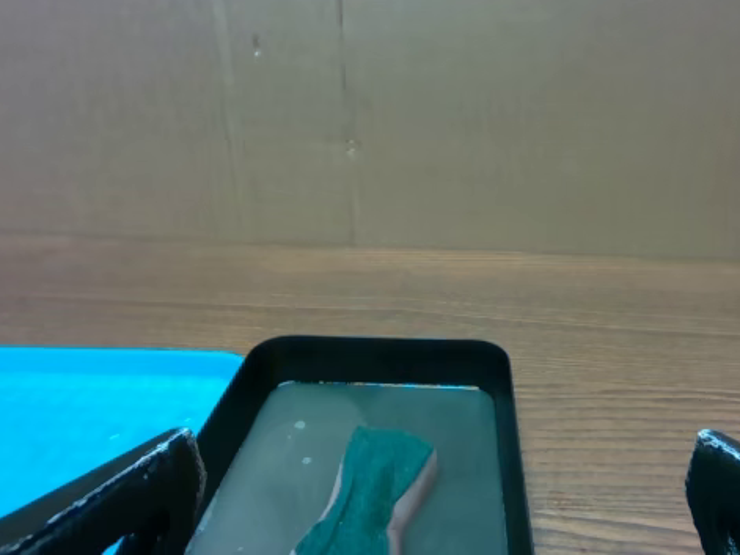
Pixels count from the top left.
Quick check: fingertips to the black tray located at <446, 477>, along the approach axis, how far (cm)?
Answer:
16.1 cm
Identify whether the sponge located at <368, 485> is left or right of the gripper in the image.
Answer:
left
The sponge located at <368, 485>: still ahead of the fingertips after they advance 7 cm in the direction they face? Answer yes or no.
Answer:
yes
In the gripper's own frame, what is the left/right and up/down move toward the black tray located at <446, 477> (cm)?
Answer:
right: 0.2 cm, down: 17.5 cm
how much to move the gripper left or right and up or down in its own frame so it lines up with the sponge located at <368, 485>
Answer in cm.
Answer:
left: 4.0 cm, down: 14.8 cm
